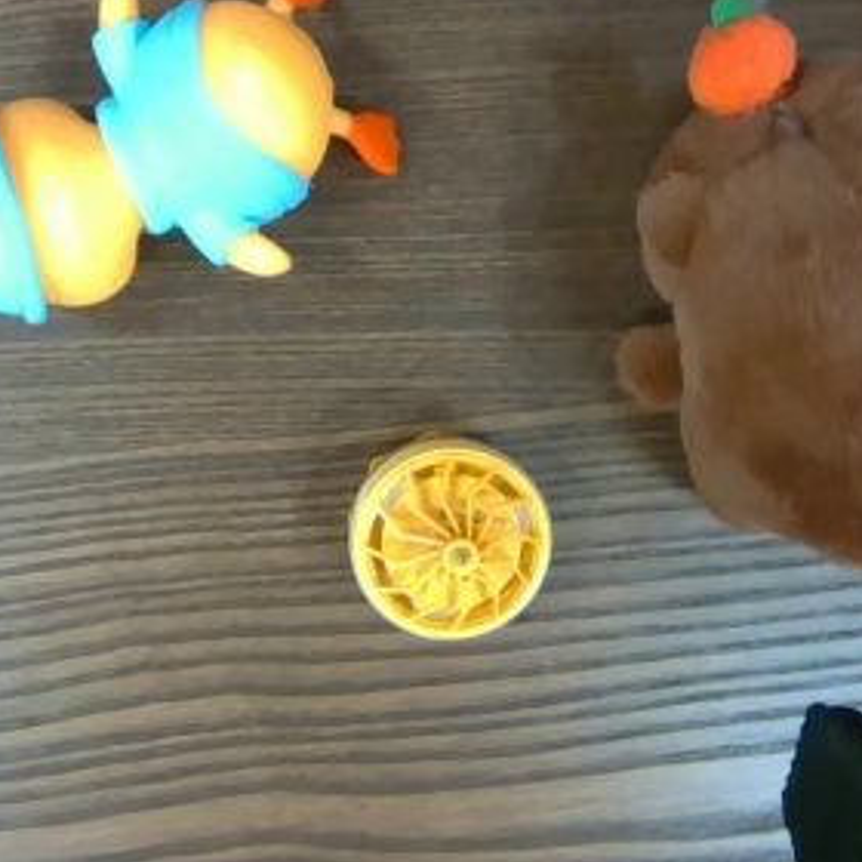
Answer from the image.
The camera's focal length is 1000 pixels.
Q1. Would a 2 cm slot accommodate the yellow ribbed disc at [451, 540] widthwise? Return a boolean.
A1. False

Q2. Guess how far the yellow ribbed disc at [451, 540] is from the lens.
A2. 25.0 cm.

